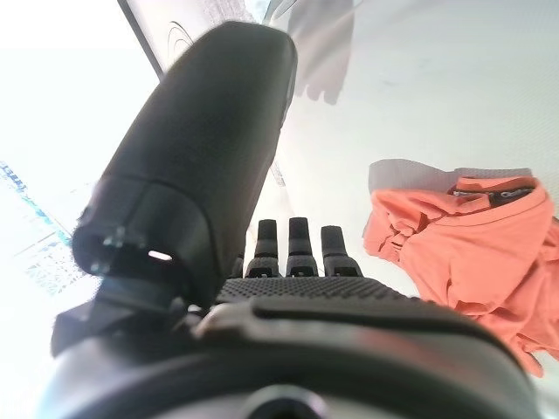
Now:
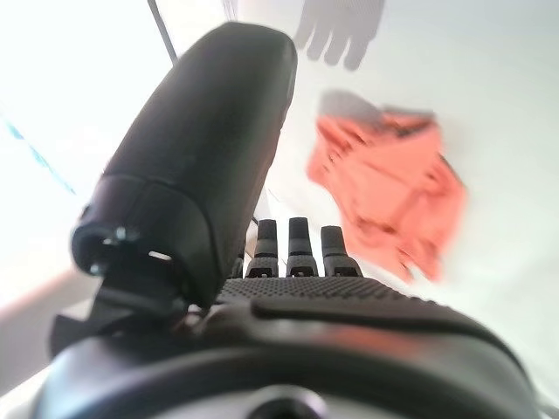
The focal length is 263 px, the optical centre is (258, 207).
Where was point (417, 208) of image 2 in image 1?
[536, 282]
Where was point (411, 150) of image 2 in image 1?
[515, 216]
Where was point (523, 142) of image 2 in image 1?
out of view
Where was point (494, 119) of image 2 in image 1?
out of view
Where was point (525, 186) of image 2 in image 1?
out of view
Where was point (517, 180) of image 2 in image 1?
out of view
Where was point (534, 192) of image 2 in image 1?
out of view
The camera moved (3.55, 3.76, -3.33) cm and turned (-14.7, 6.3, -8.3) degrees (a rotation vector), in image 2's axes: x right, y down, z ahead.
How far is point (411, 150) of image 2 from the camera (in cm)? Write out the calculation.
Same point in image 1: (515, 216)
Lens distortion: small
With the camera's turn undone = (515, 216) rotated by (14.7, -6.3, 8.3) degrees = (466, 182)
Parallax in x = 466 - 411 = 55 px
Pixels from centre = 466 - 258 = 208 px
Depth = (focal length · move right - pixels from centre · move ahead) / parallax = (263 · 3.55 - 208 · (-3.33)) / 55 = (933.65 - (-692.64)) / 55 = 1626.29 / 55 = 29.6 cm
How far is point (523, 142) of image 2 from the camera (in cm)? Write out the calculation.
Same point in image 1: out of view, so can't triangulate
Depth ≈ 25.4 cm
